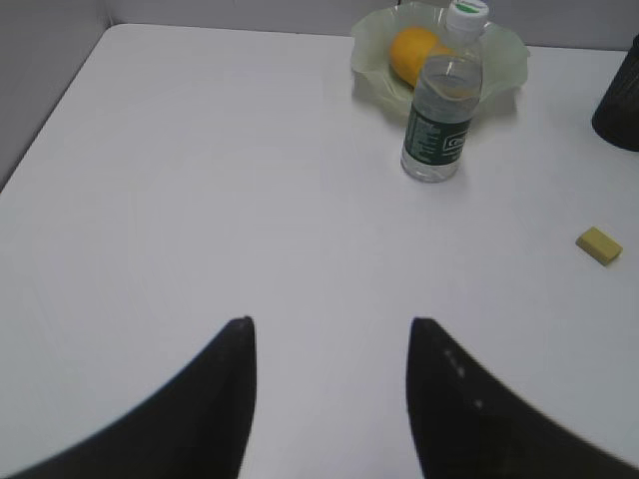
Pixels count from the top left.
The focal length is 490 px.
**Question:** Which side of the image is free of the yellow eraser, right or left? Answer in JSON.
**Answer:** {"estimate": "left"}

**Question:** Would shifting the bottle cap at (466,17) to the left, in the camera's view, reduce its clearance from the yellow eraser? Answer in JSON.
**Answer:** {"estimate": "no"}

**Question:** Taking x to grow rightward, would the offset dx = x_object - x_centre for the bottle cap at (466,17) be negative or positive? Answer in JSON.
**Answer:** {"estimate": "positive"}

